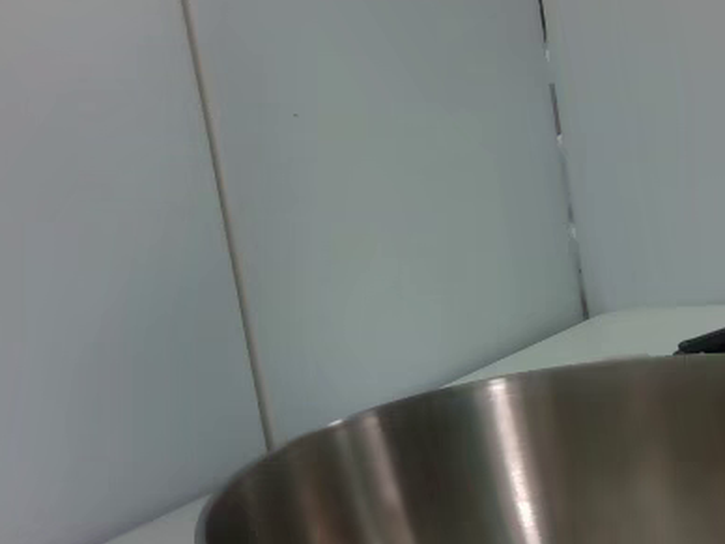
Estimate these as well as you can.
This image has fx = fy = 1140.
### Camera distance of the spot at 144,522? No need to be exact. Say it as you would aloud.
Six hundred thirty-two millimetres

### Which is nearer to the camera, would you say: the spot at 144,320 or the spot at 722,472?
The spot at 722,472

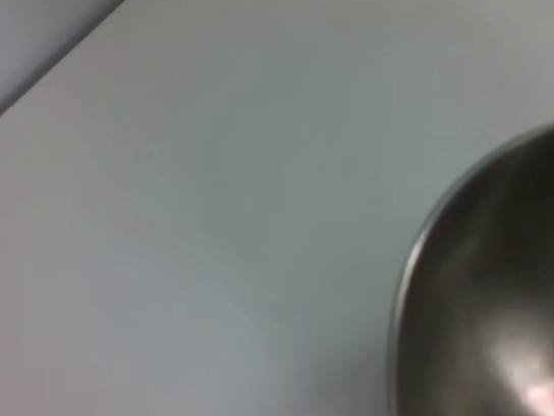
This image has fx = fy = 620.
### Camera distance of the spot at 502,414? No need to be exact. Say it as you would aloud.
Two hundred thirty-two millimetres

